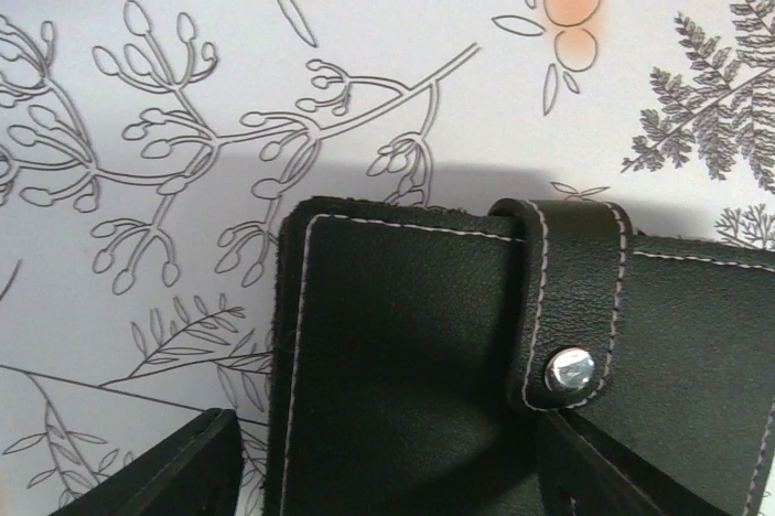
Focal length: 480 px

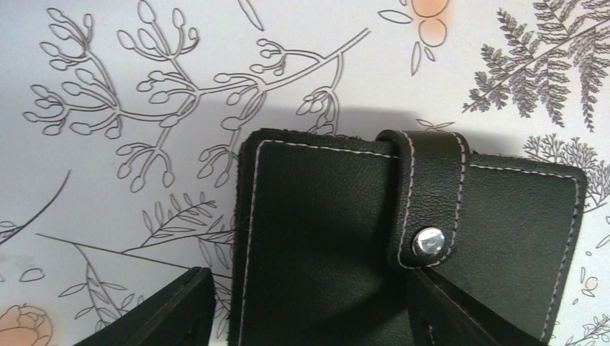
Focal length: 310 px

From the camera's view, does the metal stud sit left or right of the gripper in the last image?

right

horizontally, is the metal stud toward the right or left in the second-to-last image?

right

